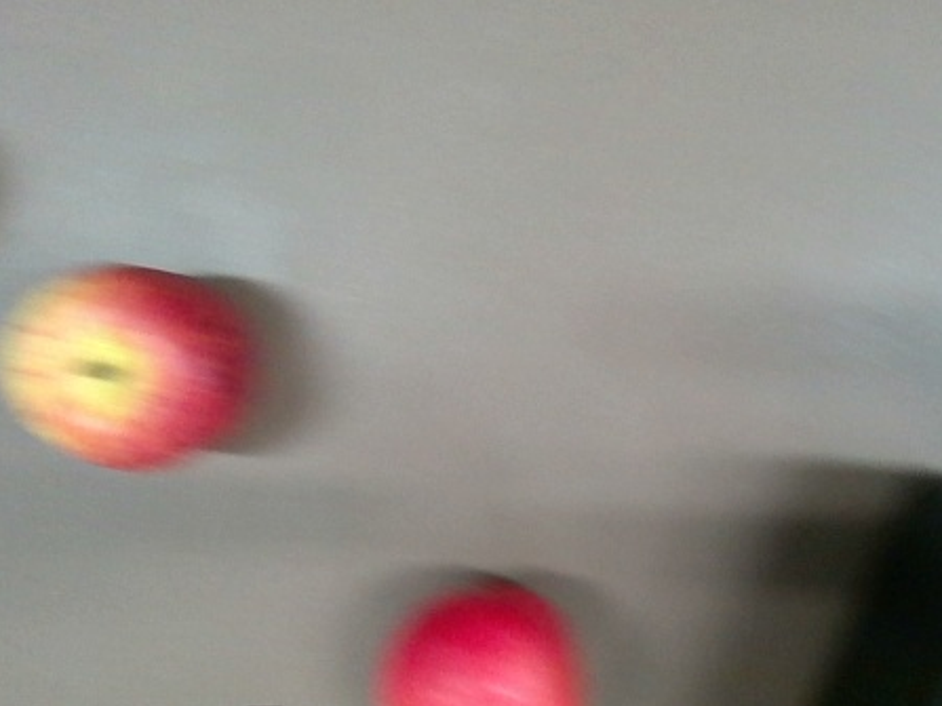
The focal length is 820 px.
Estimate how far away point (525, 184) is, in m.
0.317
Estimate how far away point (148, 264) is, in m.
0.318
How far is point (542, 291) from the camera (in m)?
0.325
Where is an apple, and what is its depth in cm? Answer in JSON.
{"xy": [123, 361], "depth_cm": 26.6}
